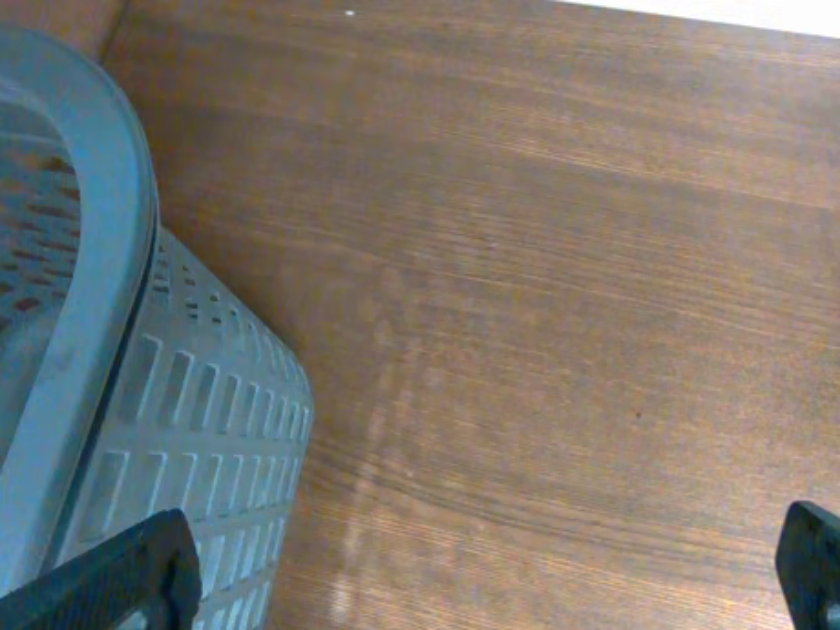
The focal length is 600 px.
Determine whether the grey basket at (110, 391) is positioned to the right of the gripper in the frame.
No
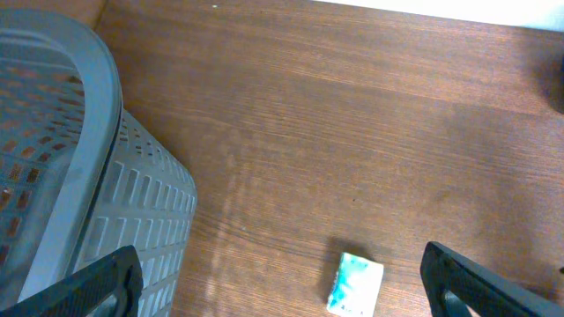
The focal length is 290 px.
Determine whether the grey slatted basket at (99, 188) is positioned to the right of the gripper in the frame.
No
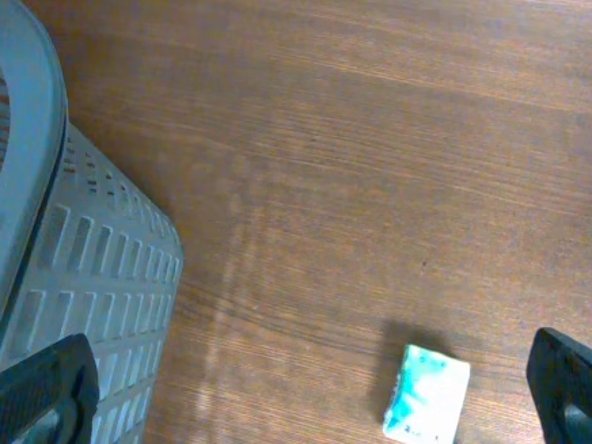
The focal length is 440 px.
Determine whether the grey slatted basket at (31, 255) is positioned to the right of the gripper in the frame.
No
